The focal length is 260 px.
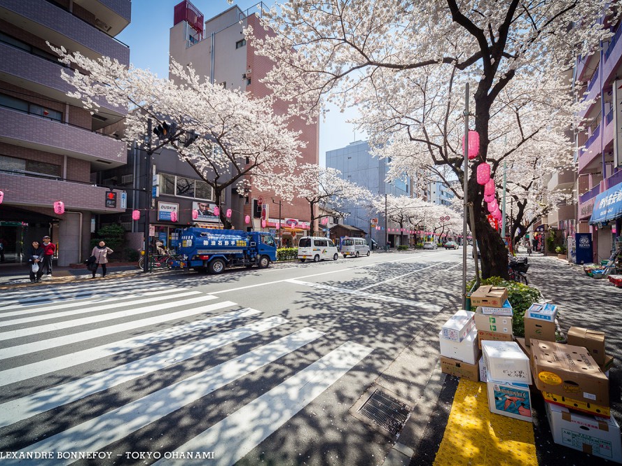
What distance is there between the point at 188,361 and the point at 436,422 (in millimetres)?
3369

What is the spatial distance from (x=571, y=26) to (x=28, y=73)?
24.4 meters

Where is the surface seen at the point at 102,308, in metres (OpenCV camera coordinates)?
(-5.28, 1.91, 6.80)

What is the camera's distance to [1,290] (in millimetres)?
9467

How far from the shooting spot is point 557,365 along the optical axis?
7.92 ft

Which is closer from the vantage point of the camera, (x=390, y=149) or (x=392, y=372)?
(x=392, y=372)

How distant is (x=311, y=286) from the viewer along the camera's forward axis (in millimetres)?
9681

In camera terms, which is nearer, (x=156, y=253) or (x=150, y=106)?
(x=150, y=106)

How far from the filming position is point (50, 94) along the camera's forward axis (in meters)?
15.6

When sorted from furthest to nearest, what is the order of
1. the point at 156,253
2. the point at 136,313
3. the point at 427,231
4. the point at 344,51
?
the point at 427,231, the point at 156,253, the point at 344,51, the point at 136,313

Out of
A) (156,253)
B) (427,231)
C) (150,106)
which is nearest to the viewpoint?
(150,106)

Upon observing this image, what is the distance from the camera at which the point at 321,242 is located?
72.6 ft

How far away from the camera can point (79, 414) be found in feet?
9.12

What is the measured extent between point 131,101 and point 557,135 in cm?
2619

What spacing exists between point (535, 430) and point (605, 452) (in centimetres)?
46

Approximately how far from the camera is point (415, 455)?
222 cm

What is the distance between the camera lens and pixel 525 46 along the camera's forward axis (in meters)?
7.07

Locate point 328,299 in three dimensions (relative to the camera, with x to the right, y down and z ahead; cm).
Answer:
(55, 198, 763)

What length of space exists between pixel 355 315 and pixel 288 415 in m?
3.69

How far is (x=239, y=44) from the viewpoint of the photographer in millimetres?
30340

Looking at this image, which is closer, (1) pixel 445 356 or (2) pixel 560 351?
(2) pixel 560 351

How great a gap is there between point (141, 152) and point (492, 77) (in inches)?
893

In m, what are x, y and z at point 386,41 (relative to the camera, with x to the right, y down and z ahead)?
(2.47, -6.23, 8.26)
